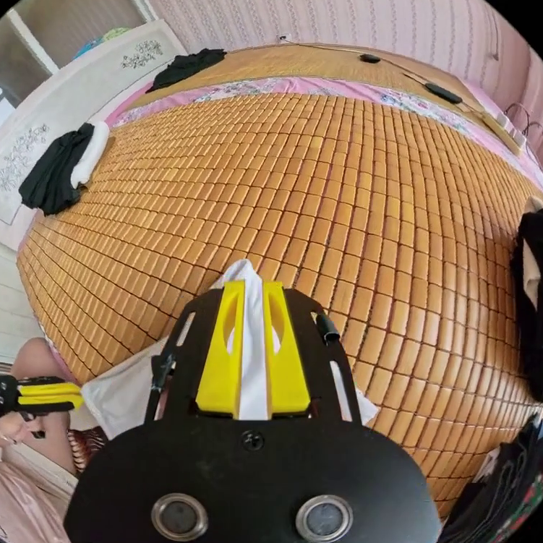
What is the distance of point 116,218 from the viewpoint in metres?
0.31

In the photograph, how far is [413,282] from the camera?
0.19 meters

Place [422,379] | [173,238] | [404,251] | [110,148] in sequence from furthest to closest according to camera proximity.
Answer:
1. [110,148]
2. [173,238]
3. [404,251]
4. [422,379]

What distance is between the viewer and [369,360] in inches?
6.76

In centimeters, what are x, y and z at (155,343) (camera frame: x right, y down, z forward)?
(-13.7, 8.5, 20.6)

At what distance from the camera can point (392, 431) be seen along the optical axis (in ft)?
0.46

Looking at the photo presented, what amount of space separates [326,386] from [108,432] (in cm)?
32.4

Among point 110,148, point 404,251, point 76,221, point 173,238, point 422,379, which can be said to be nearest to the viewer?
point 422,379

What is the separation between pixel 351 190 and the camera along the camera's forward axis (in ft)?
0.82

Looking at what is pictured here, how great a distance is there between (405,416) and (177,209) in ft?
1.30

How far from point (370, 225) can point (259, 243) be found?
0.14m

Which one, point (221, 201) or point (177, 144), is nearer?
point (221, 201)

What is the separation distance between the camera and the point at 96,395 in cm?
18.6

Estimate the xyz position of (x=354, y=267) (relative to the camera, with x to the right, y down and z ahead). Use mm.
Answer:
(90, -4, 210)

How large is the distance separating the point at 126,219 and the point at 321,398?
40.0cm

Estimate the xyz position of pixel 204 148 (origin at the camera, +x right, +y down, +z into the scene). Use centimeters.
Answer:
(-12.5, -24.1, 34.2)

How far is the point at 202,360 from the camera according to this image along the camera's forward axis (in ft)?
0.22

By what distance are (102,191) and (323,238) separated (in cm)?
51.8

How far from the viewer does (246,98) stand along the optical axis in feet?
1.38

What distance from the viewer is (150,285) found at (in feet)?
0.79

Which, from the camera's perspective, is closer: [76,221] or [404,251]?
[404,251]

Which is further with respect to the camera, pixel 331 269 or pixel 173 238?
pixel 173 238
